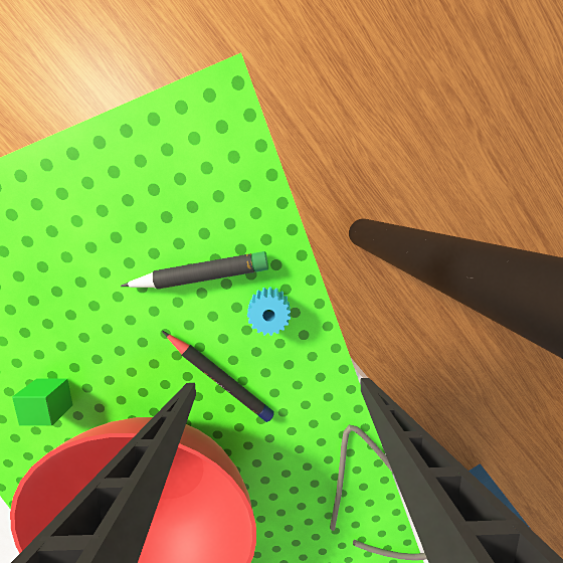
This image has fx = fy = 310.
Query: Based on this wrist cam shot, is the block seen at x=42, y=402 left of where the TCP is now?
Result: yes
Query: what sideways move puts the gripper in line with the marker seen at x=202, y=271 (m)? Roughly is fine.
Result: 0.05 meters to the left
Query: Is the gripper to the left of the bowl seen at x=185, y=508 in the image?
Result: no
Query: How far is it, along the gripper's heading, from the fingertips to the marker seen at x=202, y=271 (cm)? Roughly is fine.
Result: about 9 centimeters
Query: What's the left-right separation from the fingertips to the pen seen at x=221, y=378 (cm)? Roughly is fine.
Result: 4 centimeters to the left
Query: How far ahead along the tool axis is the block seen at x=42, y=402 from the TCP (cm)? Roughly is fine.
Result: about 8 centimeters
